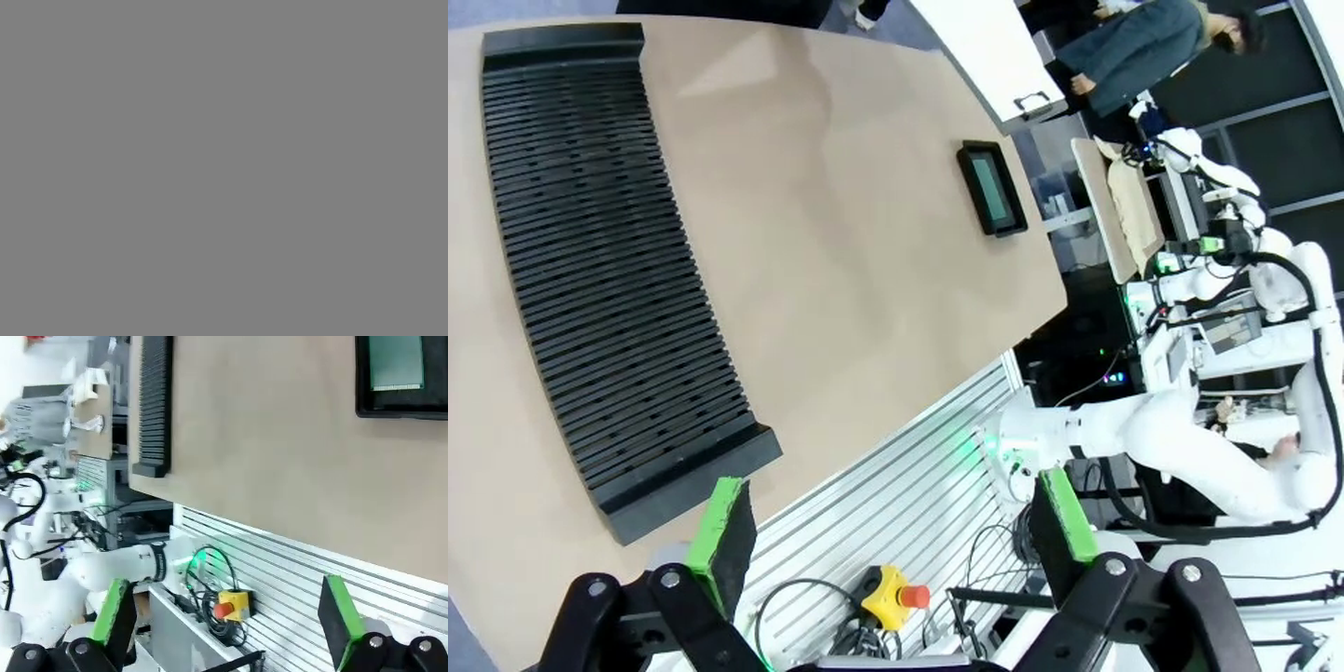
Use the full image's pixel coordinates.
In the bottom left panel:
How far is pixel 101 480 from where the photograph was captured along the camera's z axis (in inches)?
79.02

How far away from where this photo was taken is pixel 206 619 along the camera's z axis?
104.7 cm

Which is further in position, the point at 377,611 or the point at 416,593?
the point at 377,611

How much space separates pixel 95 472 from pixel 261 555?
162.2 cm

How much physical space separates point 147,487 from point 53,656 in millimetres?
950

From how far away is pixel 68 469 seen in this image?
347.5 cm

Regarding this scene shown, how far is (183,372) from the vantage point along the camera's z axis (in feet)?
2.605

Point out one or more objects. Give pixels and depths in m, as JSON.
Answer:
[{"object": "red button", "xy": [220, 609], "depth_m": 0.838}, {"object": "board", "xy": [395, 345], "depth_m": 0.352}]

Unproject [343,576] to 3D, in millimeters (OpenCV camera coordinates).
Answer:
(242, 148, 641)

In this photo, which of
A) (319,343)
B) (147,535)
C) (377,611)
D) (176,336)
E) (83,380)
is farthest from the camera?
(147,535)

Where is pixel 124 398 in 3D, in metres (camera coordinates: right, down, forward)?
(-0.679, -0.716, 2.140)

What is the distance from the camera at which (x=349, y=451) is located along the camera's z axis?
0.448 m

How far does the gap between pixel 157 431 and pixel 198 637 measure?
651 millimetres

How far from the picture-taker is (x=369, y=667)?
8.3cm

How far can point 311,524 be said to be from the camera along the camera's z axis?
51.7 centimetres

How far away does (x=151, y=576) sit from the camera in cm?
102.2

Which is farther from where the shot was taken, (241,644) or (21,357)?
(21,357)

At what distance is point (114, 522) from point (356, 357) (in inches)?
73.06
